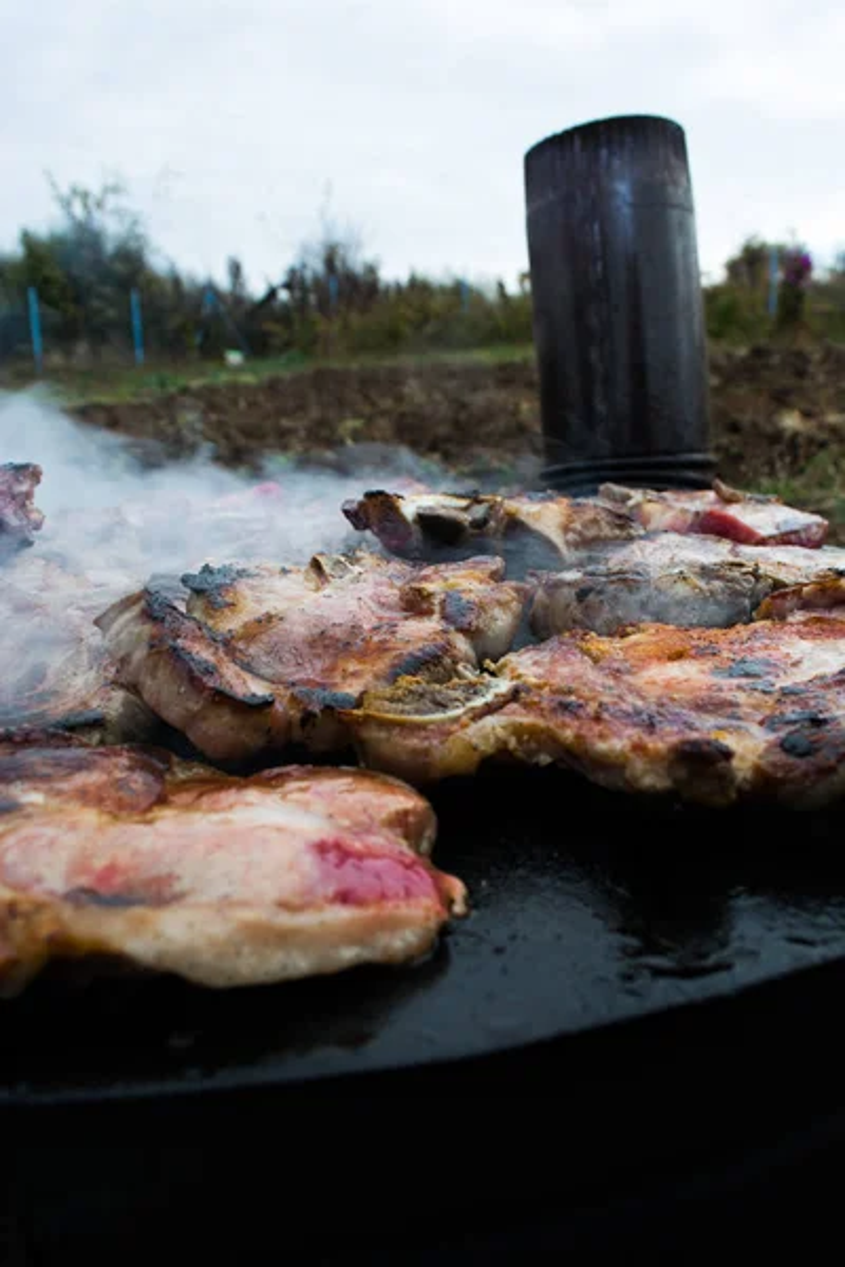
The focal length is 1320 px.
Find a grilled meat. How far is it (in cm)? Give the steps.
Location: (575, 522)
Edge pixels: (351, 522), (824, 522)
Apparent size = 824 − 351 = 473 px
Actual size ≈ 22.0 cm
Depth = focal length × actual size / apparent size = 1320 × 22.0 / 473 = 61.4 cm
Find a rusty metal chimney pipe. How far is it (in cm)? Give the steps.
Location: (620, 307)
Edge pixels: (603, 121), (636, 484)
Apparent size = √((636 − 603)² + (484 − 121)²) = 364 px
Actual size ≈ 24.1 cm
Depth = focal length × actual size / apparent size = 1320 × 24.1 / 364 = 87.4 cm
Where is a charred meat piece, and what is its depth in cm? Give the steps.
Location: (305, 645)
Edge pixels: (119, 678), (524, 598)
Apparent size = √((524 − 119)² + (678 − 598)²) = 413 px
Actual size ≈ 14.9 cm
Depth = focal length × actual size / apparent size = 1320 × 14.9 / 413 = 47.6 cm
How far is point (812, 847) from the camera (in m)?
0.41
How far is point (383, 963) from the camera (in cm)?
37.1
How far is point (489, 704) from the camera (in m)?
0.43
